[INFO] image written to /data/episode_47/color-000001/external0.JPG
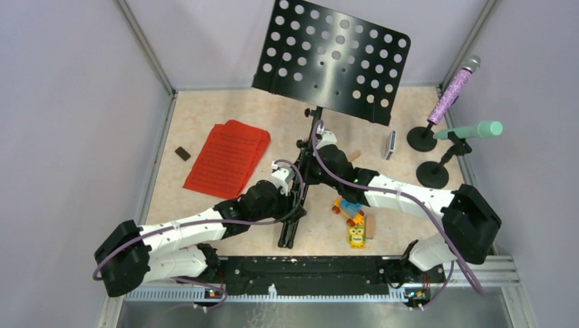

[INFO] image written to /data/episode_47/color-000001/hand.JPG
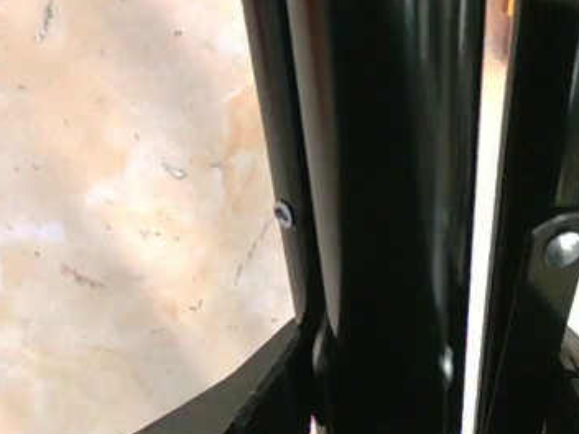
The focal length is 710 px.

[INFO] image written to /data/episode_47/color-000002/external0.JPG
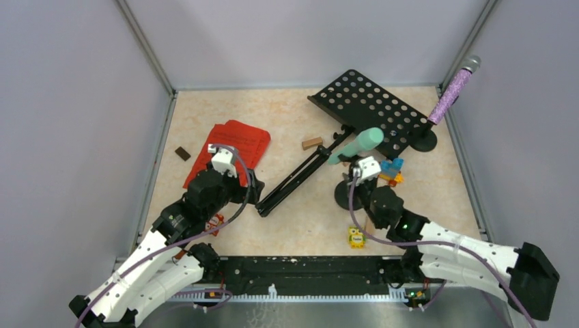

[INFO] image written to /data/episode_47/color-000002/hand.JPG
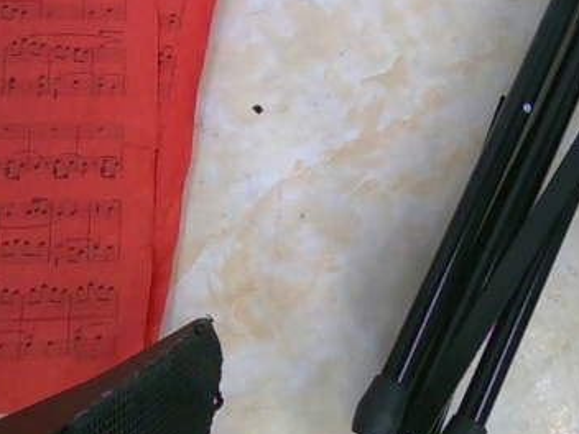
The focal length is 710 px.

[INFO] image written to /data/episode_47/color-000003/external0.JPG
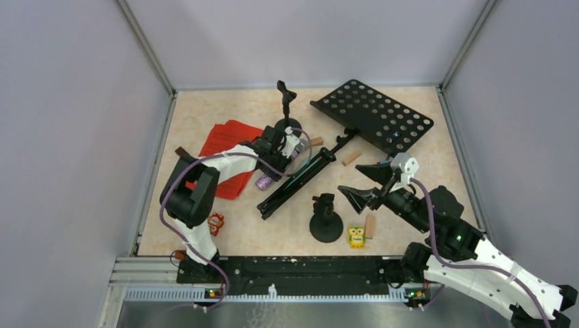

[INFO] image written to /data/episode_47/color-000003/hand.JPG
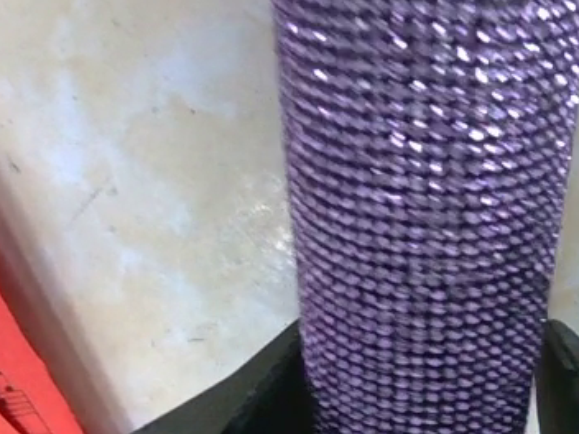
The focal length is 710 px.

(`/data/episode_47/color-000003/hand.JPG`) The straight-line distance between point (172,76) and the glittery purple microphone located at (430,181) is 2.7 in.
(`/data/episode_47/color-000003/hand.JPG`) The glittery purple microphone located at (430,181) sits 3.7 in from the camera.
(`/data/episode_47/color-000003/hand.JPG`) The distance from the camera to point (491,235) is 3.8 in.
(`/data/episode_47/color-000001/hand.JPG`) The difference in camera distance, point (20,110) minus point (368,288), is 4.5 in.
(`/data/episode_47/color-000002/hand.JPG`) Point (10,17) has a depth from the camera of 14.4 in.
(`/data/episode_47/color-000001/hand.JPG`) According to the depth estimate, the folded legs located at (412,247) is 3.5 in from the camera.
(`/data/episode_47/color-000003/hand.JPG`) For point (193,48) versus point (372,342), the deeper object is point (193,48).
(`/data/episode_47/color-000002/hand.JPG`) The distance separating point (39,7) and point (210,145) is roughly 4.0 in.
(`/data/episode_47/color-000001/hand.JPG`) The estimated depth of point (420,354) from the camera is 3.8 in.
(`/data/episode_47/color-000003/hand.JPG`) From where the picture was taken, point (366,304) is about 4.2 in away.
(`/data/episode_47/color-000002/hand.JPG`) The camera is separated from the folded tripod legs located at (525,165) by 12.0 in.
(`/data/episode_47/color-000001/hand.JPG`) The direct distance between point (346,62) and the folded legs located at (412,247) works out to 1.0 in.
